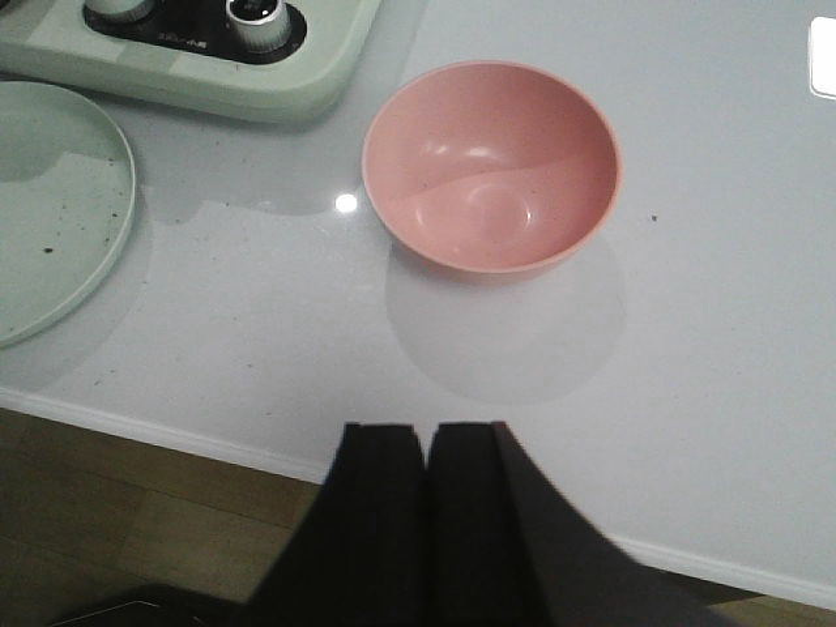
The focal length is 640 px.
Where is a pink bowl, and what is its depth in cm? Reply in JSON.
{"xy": [491, 160], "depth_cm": 38.8}
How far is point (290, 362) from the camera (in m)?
0.35
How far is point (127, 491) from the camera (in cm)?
110.1
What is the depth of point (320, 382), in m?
0.35
